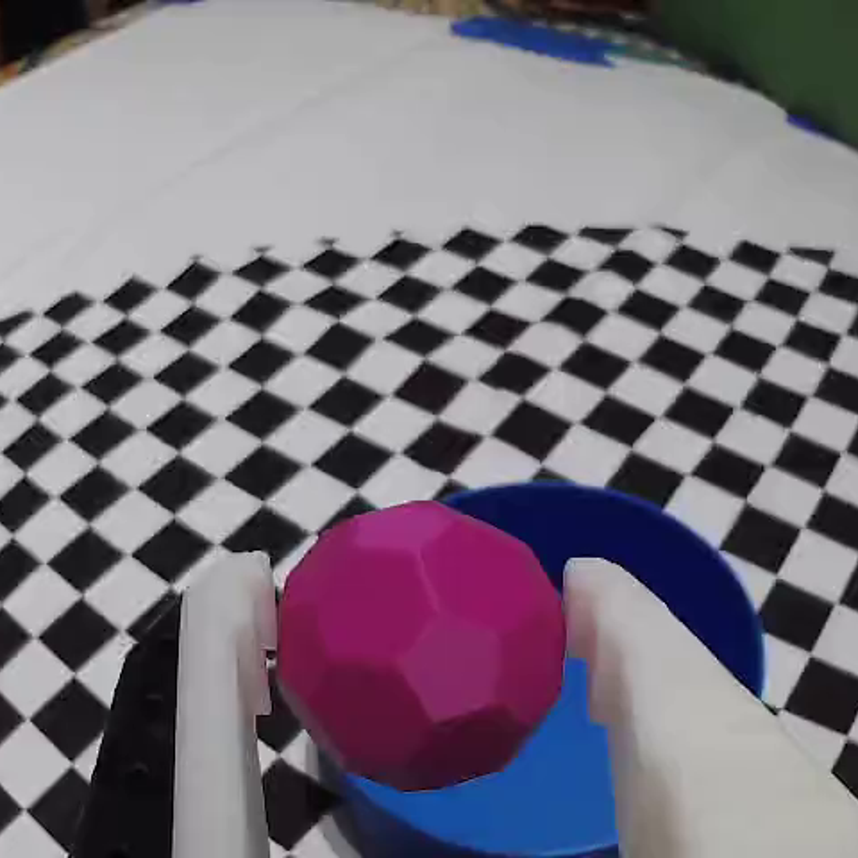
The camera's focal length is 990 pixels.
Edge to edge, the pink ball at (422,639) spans four centimetres.
